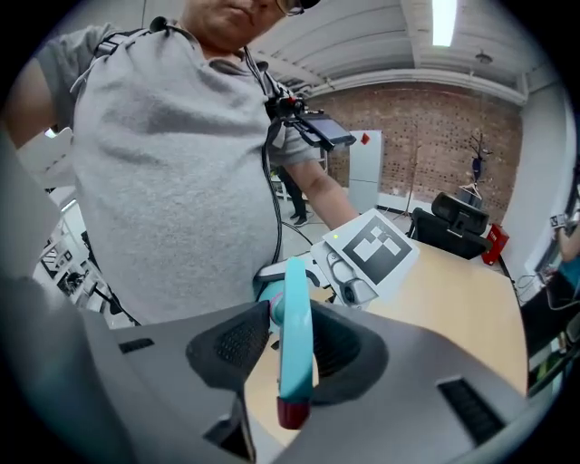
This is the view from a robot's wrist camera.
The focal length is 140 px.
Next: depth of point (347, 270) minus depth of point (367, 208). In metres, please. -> Approx. -2.3 m.
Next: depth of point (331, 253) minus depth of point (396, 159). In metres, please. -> Approx. -1.9 m.
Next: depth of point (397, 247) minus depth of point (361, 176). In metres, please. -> Approx. -2.1 m.
